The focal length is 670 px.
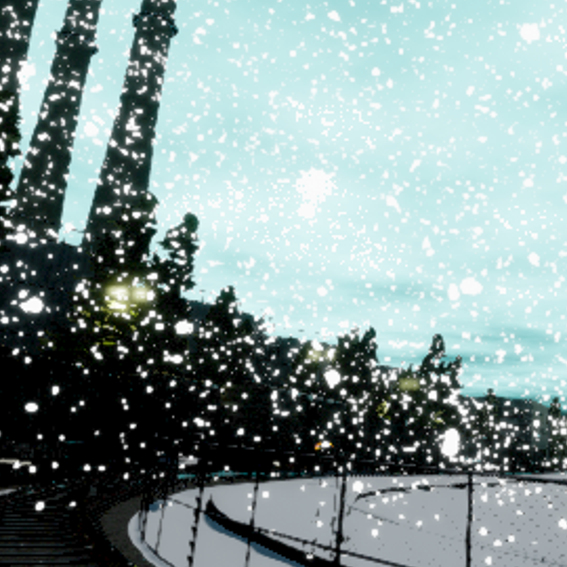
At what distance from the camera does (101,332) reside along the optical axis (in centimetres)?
4123

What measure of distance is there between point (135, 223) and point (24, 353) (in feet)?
61.4

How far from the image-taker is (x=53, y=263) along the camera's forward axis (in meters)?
45.7

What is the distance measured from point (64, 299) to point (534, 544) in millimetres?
34791

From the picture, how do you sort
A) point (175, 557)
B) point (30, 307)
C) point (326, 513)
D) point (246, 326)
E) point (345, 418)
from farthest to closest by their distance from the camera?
1. point (246, 326)
2. point (345, 418)
3. point (326, 513)
4. point (175, 557)
5. point (30, 307)

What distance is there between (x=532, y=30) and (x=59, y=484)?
73.4ft

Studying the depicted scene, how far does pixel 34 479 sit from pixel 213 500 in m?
8.07

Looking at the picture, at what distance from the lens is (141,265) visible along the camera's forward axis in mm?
42453

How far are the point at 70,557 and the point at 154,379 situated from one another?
24.6 m

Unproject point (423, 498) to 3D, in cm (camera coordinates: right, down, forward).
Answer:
(746, 1115, 3477)

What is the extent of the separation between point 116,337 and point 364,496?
17.6 meters

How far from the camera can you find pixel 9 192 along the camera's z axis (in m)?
38.6

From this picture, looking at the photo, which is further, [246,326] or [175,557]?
[246,326]

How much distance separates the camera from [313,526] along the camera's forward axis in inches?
713

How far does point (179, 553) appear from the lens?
13.8 metres

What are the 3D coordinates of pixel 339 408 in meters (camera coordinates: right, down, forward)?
(4.18, 8.62, 47.01)

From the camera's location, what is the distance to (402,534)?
1754 centimetres

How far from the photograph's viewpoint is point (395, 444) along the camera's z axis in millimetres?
55809

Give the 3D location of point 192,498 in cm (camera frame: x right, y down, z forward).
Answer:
(-338, 852, 2799)

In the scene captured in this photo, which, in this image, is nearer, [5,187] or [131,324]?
[5,187]

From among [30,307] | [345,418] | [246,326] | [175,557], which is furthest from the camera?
[246,326]

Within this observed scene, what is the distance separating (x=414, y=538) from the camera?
1686 centimetres
